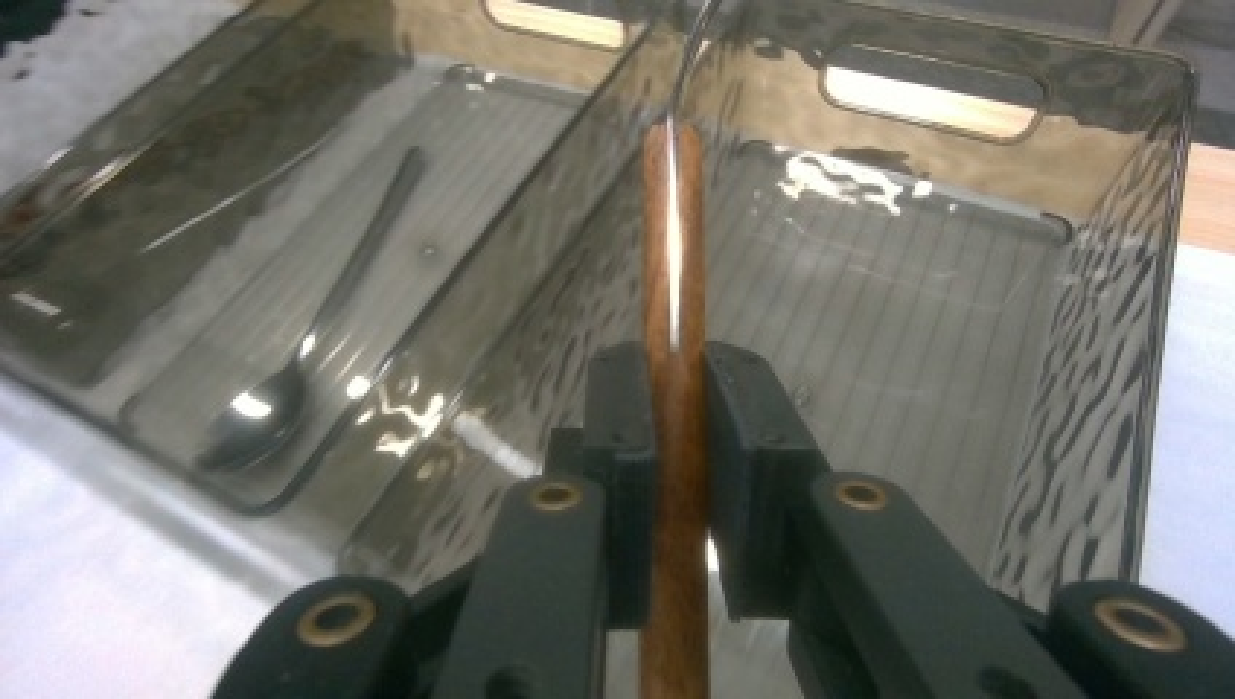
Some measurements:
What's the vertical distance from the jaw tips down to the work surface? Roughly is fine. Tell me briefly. The tips are 12 centimetres up.
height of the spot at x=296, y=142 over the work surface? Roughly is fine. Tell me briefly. It's 3 centimetres up.
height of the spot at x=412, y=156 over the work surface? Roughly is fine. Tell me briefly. Its height is 0 centimetres.
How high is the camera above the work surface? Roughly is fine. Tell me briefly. The camera is at 22 centimetres.
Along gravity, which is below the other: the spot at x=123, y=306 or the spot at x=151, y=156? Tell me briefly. It's the spot at x=123, y=306.
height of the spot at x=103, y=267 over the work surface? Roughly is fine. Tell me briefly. Its height is 5 centimetres.
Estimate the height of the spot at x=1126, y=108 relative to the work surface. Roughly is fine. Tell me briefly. It's 6 centimetres up.
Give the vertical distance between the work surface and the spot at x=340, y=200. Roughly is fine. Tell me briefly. It's 0 centimetres up.
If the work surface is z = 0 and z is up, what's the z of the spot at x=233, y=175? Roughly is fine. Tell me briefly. It's 4 centimetres up.
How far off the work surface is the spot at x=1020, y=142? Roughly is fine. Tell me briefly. Its height is 3 centimetres.
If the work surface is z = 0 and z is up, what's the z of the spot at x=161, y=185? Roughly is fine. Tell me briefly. It's 6 centimetres up.
